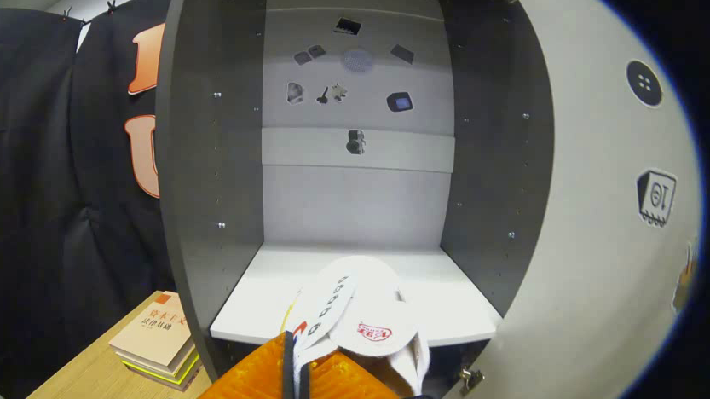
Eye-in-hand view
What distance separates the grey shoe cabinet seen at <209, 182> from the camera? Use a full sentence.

Along the camera's viewing axis, the grey shoe cabinet seen at <209, 182> is 25.1 centimetres out.

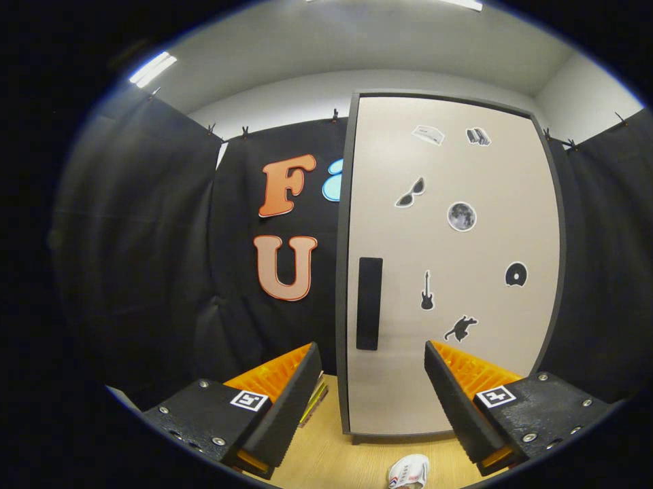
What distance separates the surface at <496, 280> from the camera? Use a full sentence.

Along the camera's viewing axis, the surface at <496, 280> is 25.0 centimetres out.

